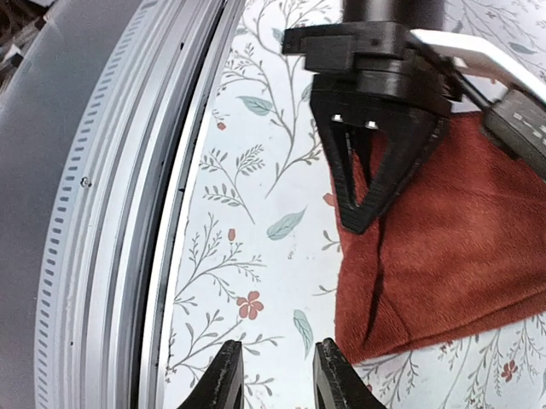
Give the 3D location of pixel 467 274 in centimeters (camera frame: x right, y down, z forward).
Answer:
(11.4, 4.3, 14.2)

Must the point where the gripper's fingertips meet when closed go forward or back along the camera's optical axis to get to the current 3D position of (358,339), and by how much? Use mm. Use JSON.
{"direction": "forward", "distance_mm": 48}

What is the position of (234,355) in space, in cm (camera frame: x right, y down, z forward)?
(-1.3, 4.8, 8.2)

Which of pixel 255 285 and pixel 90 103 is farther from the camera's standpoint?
pixel 90 103

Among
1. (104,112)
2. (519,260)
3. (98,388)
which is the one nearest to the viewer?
(519,260)

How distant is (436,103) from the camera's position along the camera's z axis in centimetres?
11.2

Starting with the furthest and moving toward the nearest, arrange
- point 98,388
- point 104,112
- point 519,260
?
point 104,112
point 98,388
point 519,260

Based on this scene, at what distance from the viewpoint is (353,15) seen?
118 millimetres

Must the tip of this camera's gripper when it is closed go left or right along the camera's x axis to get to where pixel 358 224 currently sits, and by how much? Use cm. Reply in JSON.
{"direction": "right", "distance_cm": 4.5}

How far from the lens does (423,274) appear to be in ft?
0.488

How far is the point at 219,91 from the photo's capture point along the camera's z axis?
0.769 feet

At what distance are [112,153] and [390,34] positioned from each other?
0.823 ft

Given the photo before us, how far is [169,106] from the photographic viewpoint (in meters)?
0.246

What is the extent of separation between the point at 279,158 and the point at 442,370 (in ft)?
0.594

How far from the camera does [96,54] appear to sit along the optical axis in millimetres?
309

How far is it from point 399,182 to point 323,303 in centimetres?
8.6

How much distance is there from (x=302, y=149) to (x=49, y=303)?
0.280 metres

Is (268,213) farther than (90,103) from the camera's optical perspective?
No

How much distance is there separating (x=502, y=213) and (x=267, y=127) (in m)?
0.175

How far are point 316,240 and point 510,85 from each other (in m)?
0.140

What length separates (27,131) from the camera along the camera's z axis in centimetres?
31.1

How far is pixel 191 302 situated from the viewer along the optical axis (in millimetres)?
189

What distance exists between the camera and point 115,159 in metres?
0.241

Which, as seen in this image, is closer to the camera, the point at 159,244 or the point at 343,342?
the point at 343,342

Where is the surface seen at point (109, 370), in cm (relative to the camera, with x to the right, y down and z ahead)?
(-13.7, 14.0, 18.7)

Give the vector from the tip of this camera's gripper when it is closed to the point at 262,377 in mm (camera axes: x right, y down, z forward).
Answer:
(-9, 61, 71)

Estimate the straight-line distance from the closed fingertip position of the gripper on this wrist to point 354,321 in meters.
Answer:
0.066
